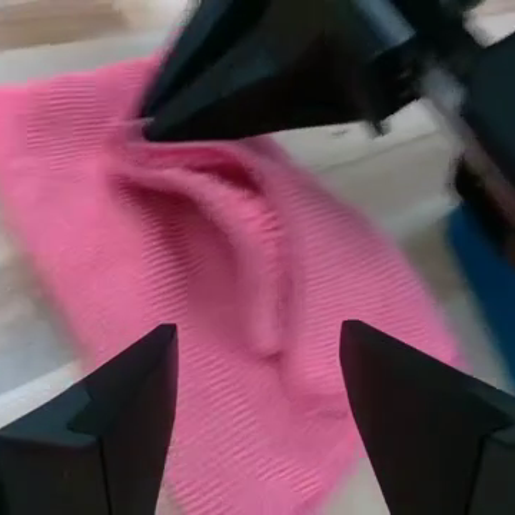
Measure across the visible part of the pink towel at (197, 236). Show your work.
True size ~ 16.3 cm
Opposite edges: (92, 72), (348, 469)
Size in the image = sqrt((348 - 92)**2 + (469 - 72)**2) = 472 px
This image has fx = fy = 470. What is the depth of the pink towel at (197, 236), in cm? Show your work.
Depth = focal length * true size / size in the image = 470 * 16.3 / 472 = 16.2 cm
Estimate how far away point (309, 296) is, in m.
0.146
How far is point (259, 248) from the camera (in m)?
0.141
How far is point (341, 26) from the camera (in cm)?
10.9
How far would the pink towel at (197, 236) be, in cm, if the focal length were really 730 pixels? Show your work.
Depth = focal length * true size / size in the image = 730 * 16.3 / 472 = 25.2 cm
